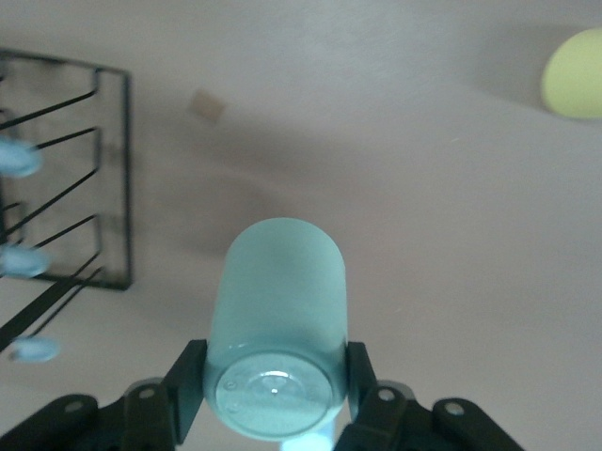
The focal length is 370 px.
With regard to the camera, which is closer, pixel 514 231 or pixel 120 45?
pixel 120 45

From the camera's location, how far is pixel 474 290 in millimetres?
418

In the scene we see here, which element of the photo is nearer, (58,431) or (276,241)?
(58,431)

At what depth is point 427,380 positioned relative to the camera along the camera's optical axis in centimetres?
47.0

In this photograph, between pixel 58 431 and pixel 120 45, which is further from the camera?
pixel 120 45

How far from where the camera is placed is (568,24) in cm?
31.6

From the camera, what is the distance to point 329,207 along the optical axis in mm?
376

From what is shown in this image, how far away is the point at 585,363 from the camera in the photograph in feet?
1.520

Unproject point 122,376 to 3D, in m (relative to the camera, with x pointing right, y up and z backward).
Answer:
(-0.230, -0.190, -0.459)

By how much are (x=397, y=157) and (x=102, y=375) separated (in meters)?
0.444

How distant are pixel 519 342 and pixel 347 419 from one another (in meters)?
0.246

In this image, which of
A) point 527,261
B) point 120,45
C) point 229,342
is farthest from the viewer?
point 527,261

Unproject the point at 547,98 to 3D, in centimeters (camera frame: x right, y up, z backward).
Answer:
(22.9, 12.1, -33.7)

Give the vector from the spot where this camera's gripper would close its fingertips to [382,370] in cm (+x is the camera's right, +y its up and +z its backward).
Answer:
(11.1, -12.4, -29.9)

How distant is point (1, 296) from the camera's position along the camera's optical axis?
0.407 metres

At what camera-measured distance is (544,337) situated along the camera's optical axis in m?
0.446

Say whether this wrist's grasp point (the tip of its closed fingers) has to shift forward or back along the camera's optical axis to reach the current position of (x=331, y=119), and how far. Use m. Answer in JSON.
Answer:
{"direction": "forward", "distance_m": 0.179}

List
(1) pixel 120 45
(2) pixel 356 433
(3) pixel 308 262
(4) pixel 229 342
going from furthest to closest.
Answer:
(1) pixel 120 45 > (3) pixel 308 262 > (4) pixel 229 342 > (2) pixel 356 433

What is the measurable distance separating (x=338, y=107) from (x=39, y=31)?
0.266 metres

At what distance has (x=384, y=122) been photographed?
0.344 metres

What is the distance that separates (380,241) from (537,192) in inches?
6.64

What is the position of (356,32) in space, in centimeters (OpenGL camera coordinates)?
(4.6, 16.9, -31.4)

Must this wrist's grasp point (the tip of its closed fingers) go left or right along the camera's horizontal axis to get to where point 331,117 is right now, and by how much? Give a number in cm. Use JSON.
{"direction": "right", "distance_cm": 3.7}

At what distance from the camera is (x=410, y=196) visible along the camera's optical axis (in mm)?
373

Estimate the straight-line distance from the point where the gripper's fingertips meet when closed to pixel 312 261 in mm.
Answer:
47

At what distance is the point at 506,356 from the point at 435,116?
0.320 metres

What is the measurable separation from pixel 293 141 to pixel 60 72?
0.216 m
